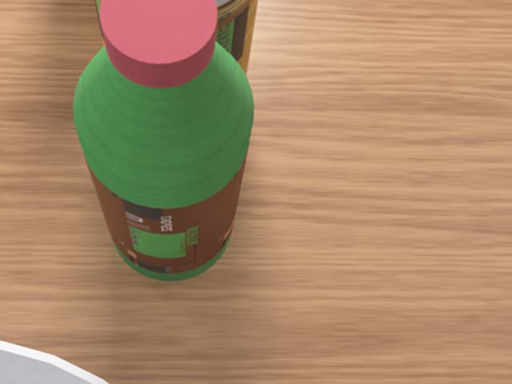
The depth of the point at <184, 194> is 23.8 cm.
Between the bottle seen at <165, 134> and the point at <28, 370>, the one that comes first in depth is the bottle seen at <165, 134>.
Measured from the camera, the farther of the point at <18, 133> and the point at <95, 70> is the point at <18, 133>.
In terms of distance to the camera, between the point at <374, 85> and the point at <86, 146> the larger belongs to the point at <374, 85>.
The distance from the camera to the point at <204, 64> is 20.0 cm.
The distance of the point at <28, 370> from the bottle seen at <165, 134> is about 13.1 cm.
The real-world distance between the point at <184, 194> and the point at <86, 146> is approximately 3.4 cm.
